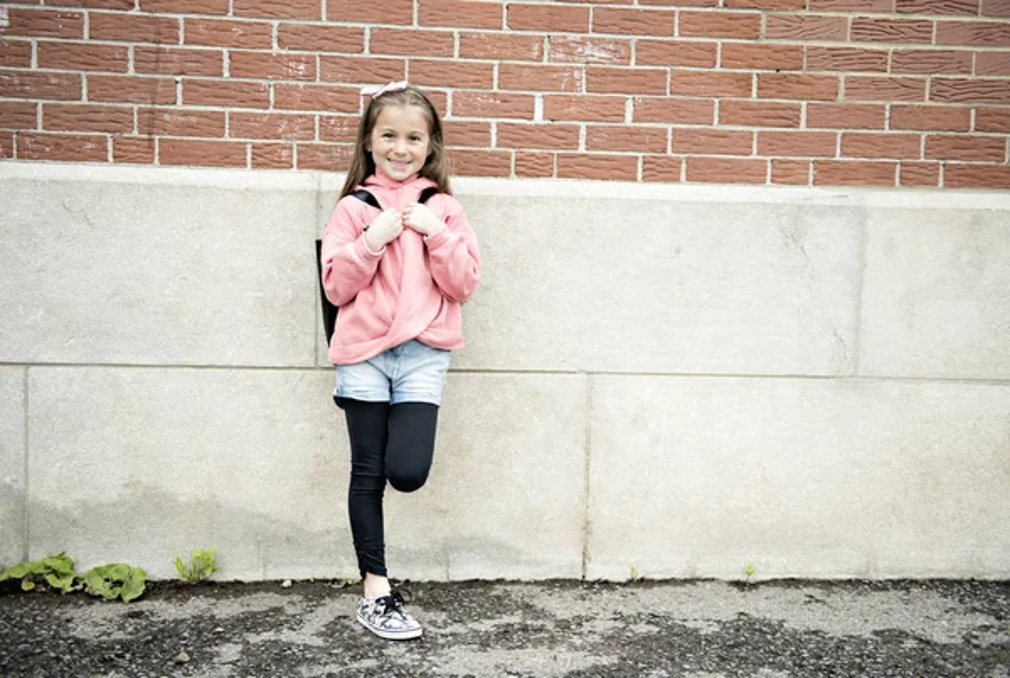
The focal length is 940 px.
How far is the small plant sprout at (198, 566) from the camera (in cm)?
363.9
